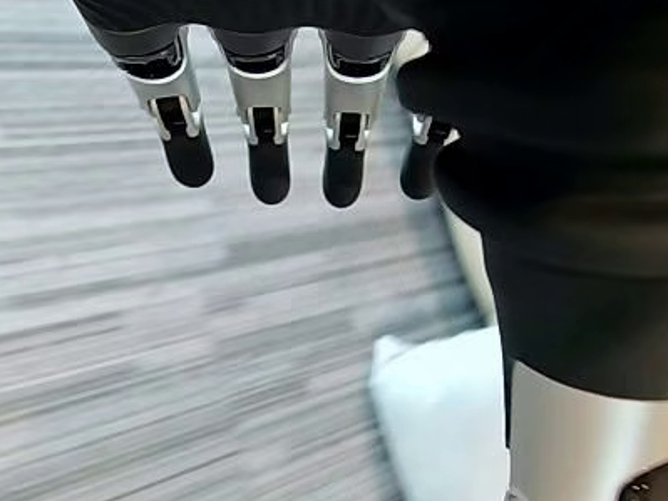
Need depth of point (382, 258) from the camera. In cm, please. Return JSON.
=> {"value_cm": 77.5}
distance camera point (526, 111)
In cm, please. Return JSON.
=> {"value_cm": 5.3}
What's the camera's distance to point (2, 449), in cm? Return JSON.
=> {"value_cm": 47.6}
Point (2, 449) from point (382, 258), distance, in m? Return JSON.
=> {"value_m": 0.526}
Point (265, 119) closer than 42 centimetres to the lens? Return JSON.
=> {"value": true}
